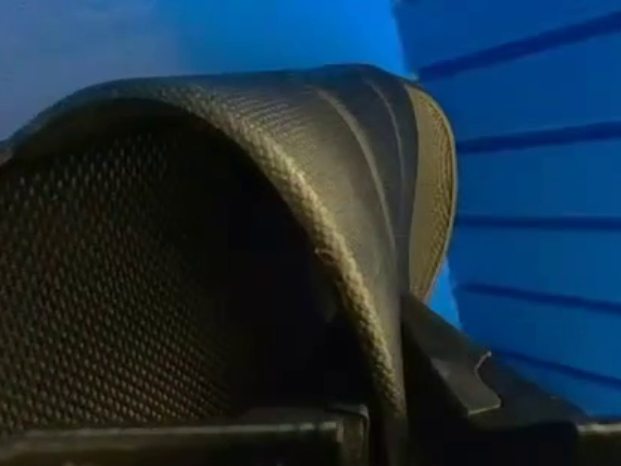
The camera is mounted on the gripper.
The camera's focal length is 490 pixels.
A string stretched from the point at [297, 54] to the point at [323, 224] would measure 108 mm.
The point at [45, 17] is at a depth of 118 mm.
In this image, the depth of the point at [403, 64] is roughly 188 mm.
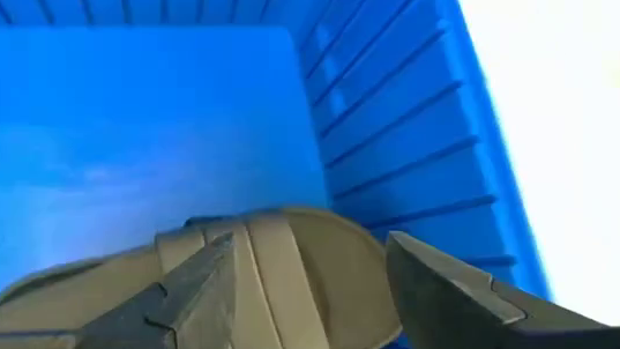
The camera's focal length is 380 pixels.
A string stretched from the point at [209, 79] to the point at [387, 208] would measure 200 mm.
The point at [127, 221] is at a depth of 290 mm.
In this image, the depth of the point at [288, 180] is roughly 347 mm.
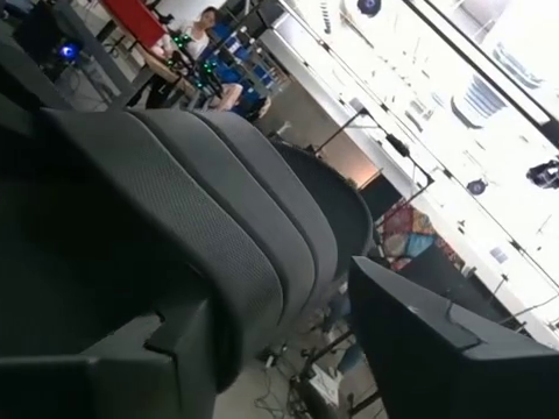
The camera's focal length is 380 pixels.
A string stretched from the point at [453, 288] to the point at [212, 97] would measure 3232 mm.
The point at [212, 97] is at a depth of 4446 mm.
In this image, the depth of the point at [377, 185] is roughly 4525 mm.
